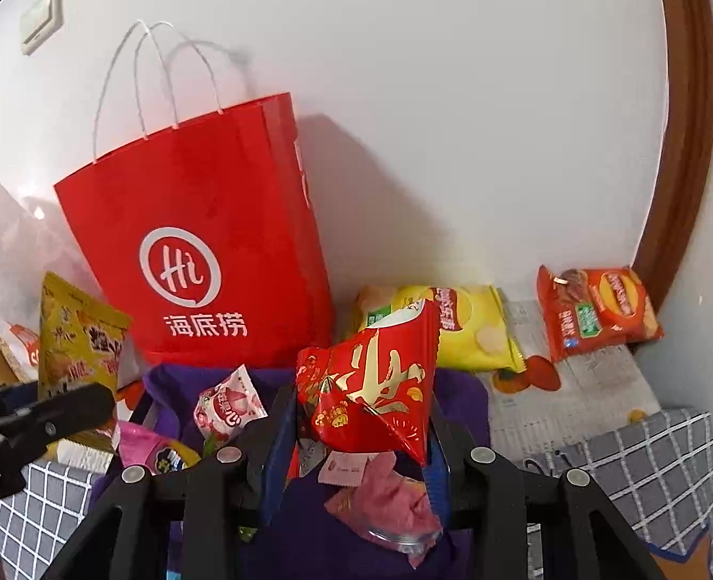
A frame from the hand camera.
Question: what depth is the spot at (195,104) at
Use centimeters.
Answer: 27.2

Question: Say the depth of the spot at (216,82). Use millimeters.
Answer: 261

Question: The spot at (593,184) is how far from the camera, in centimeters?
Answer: 31.8

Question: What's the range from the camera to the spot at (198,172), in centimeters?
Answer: 20.2

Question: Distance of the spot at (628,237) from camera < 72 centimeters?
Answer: Yes

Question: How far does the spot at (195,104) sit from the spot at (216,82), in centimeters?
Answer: 3.2

